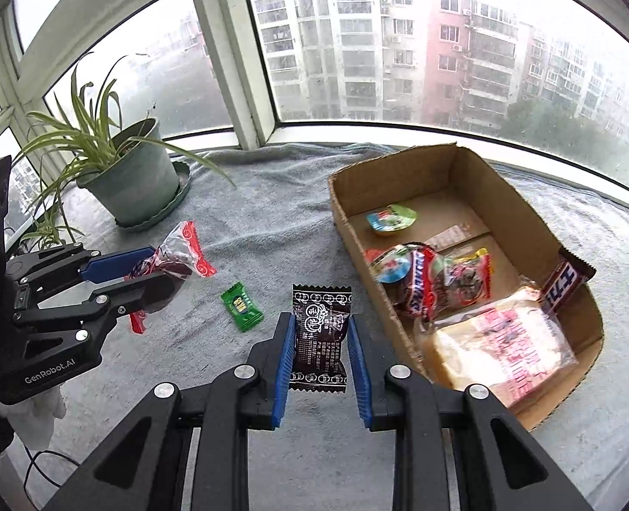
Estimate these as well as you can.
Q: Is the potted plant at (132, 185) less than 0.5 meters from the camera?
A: Yes.
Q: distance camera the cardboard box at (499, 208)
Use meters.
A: 0.222 meters.
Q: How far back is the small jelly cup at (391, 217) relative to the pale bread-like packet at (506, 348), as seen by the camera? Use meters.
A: 0.101 meters.
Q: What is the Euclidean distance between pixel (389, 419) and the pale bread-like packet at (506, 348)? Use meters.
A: 0.136 meters.
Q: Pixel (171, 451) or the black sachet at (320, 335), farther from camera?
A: The black sachet at (320, 335).
